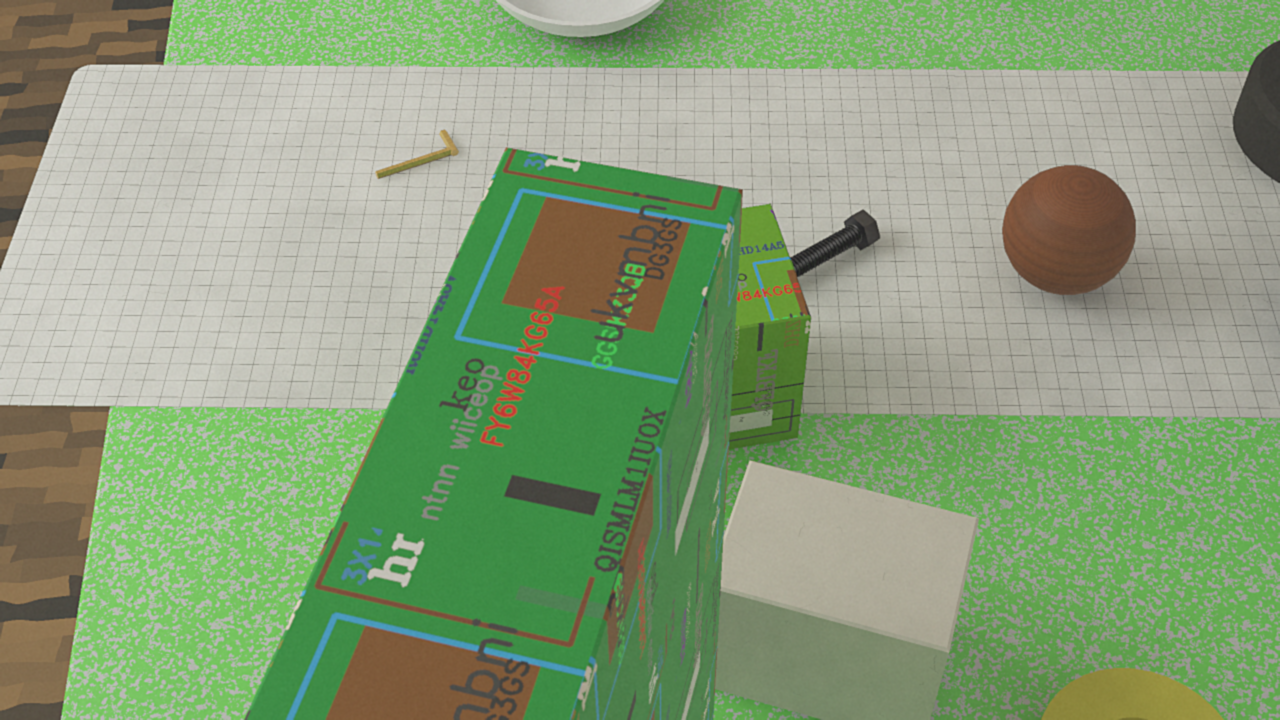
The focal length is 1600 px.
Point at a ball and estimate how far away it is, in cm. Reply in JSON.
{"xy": [1069, 230], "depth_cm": 67.0}
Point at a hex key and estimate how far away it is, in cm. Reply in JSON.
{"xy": [421, 159], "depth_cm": 76.5}
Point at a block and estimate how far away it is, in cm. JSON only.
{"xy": [838, 597], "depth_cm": 53.3}
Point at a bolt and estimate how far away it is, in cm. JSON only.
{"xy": [838, 242], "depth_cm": 71.8}
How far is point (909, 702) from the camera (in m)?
0.553
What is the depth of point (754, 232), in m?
0.630
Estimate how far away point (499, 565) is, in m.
0.291
